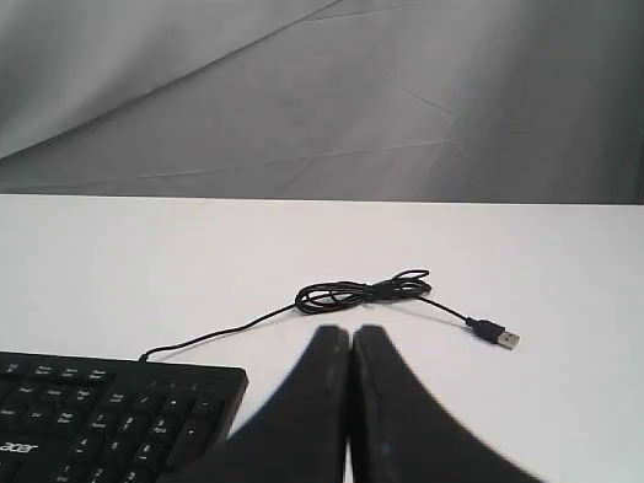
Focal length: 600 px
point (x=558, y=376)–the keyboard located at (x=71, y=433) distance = 31 cm
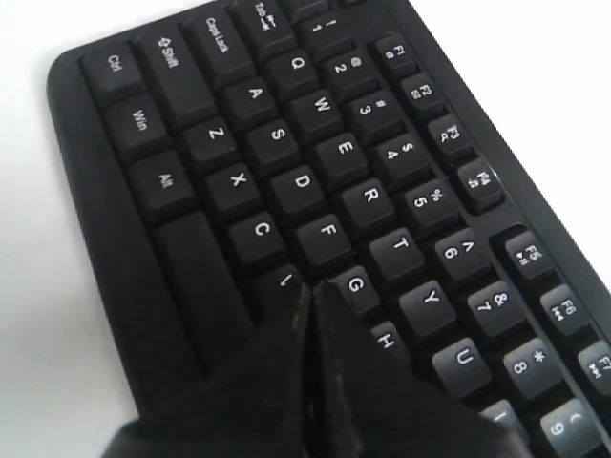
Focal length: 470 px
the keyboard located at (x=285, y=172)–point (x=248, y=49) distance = 5 cm
